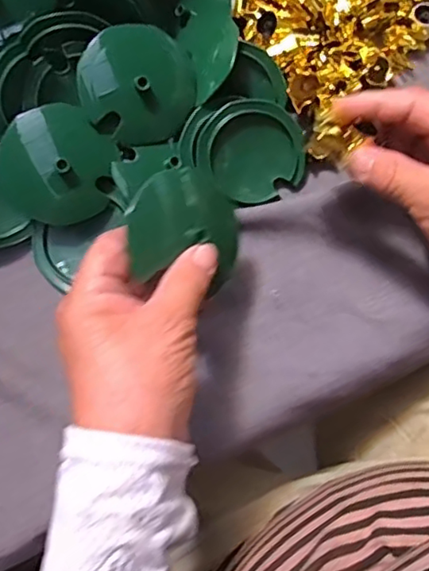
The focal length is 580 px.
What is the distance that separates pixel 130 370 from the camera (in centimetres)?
27.5

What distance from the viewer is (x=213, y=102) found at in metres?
0.394

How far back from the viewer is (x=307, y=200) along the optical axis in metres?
0.401

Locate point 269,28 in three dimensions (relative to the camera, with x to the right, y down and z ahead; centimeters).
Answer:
(4.1, -19.2, 41.9)

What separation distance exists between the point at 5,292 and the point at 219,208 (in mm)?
160

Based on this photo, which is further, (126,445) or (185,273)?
(185,273)

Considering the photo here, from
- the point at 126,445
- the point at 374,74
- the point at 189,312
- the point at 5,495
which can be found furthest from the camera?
the point at 374,74

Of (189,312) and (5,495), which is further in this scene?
(5,495)

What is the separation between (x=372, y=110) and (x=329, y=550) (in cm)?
25.3

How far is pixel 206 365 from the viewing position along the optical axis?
386mm

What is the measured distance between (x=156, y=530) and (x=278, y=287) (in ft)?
0.590

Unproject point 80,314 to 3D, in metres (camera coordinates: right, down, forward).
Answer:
(-0.064, 0.014, 0.288)

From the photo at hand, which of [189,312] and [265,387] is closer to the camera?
[189,312]

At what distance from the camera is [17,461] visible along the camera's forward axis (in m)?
0.377

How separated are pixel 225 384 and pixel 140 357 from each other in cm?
11.7

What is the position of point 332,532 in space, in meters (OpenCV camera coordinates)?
(0.070, 0.144, 0.358)

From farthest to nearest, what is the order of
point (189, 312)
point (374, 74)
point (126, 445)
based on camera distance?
1. point (374, 74)
2. point (189, 312)
3. point (126, 445)

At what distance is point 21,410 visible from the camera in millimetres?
378

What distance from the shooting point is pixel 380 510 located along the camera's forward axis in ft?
1.191

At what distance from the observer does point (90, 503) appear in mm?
263

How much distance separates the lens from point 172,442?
0.282 metres

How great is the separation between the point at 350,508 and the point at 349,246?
0.165 metres

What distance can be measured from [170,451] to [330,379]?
14.2cm
